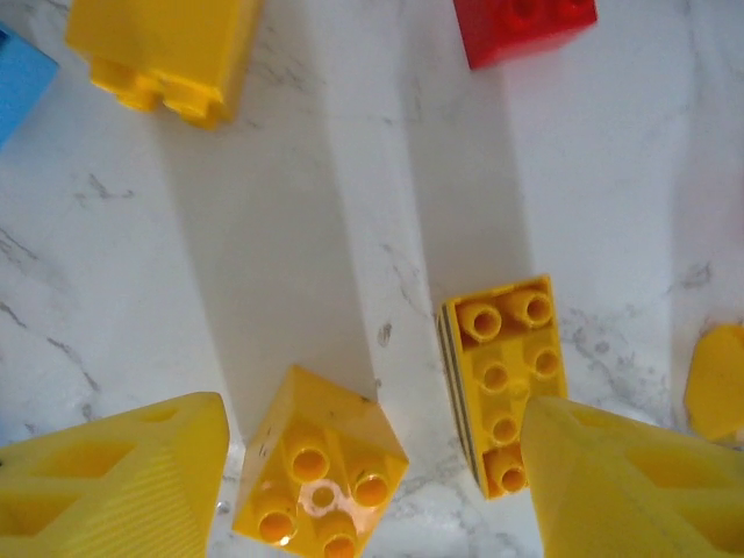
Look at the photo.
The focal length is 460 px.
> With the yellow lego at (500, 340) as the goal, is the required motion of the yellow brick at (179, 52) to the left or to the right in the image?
right
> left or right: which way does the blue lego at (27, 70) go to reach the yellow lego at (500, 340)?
right
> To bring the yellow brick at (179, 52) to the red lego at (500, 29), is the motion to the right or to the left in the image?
right
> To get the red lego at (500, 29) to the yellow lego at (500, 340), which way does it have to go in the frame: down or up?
down
